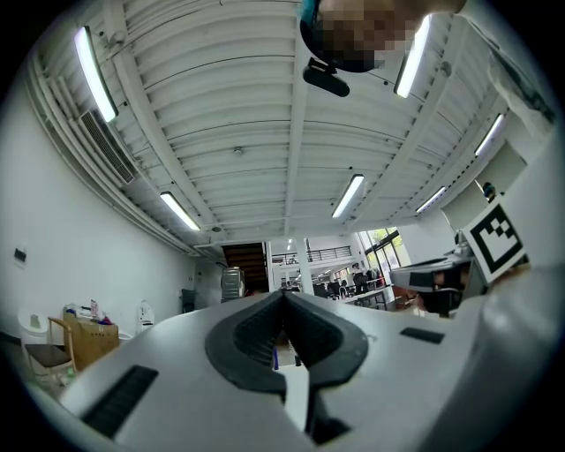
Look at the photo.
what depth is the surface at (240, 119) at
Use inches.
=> Approx. 51.9 in
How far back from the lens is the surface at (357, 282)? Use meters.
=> Approx. 4.452 m
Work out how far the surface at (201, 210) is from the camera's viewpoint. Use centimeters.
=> Approx. 247.8 cm
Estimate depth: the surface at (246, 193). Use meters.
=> Approx. 2.470 m
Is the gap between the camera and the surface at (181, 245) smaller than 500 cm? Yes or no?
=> Yes
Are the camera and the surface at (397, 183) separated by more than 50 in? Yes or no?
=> Yes
